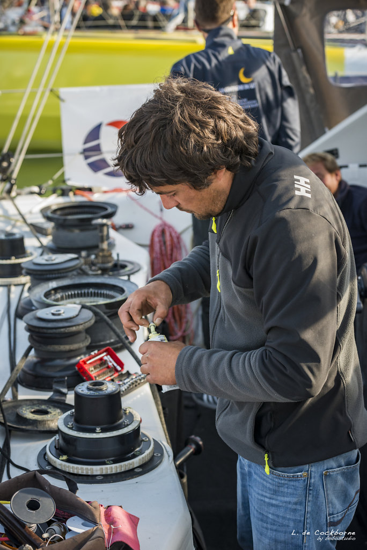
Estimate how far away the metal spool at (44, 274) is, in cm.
228.5
